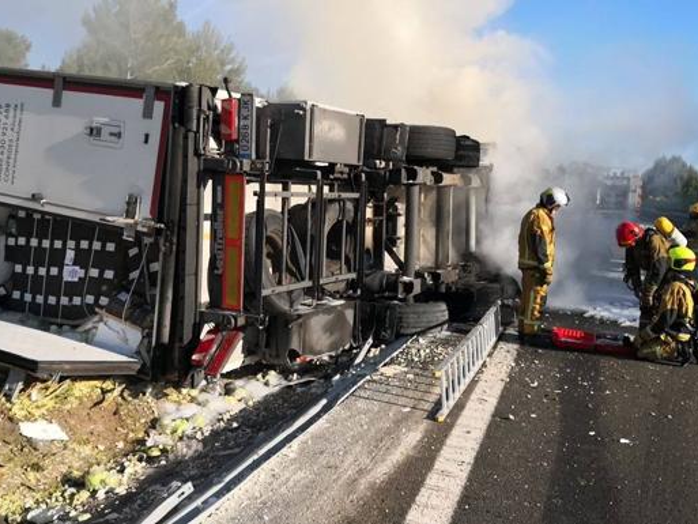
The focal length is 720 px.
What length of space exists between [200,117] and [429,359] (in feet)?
9.01

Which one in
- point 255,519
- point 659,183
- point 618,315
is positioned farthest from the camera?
point 659,183

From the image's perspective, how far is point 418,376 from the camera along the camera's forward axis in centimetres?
550

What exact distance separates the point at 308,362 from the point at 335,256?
102 cm

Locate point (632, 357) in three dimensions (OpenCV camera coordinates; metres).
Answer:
(2.61, 0.88, 6.73)

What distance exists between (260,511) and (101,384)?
6.65 feet

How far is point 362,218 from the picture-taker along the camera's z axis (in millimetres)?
6321

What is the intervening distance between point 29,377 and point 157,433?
0.94 meters

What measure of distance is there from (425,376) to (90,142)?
2967 mm

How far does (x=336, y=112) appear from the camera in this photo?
559 centimetres

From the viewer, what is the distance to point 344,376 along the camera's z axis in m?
5.56

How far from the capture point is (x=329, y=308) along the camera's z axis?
5.79 metres

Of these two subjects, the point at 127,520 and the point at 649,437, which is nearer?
the point at 127,520

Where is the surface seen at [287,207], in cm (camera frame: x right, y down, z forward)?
(-45, -40, 527)

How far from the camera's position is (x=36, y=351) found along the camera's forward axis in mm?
4418

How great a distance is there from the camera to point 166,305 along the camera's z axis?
4.71 m

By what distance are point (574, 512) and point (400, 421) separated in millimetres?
1331

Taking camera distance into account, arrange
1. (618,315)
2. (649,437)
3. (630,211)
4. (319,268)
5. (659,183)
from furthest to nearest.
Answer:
1. (659,183)
2. (630,211)
3. (618,315)
4. (319,268)
5. (649,437)

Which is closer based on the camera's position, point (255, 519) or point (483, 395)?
point (255, 519)

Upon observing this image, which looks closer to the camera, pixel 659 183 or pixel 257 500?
pixel 257 500

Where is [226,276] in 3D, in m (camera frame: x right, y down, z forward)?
(-0.83, 0.10, 4.83)

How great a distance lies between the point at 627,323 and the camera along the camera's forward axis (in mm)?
8724

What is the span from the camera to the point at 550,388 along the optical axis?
18.4ft
